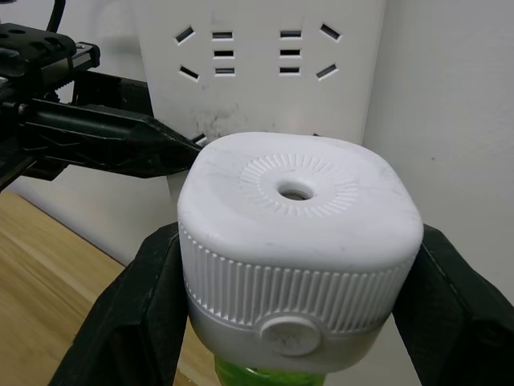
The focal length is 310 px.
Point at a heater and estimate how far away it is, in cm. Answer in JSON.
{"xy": [298, 242], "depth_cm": 6.1}
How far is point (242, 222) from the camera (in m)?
0.064
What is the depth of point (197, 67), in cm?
11.4
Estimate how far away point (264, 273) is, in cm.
6.1
